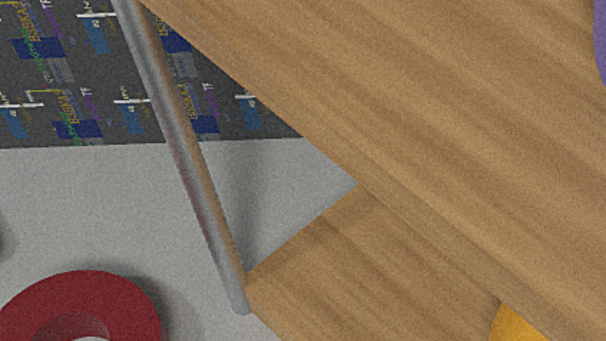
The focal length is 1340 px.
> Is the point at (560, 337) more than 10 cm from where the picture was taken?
yes
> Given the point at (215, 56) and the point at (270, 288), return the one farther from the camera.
the point at (270, 288)
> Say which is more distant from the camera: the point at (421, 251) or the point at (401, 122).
the point at (421, 251)
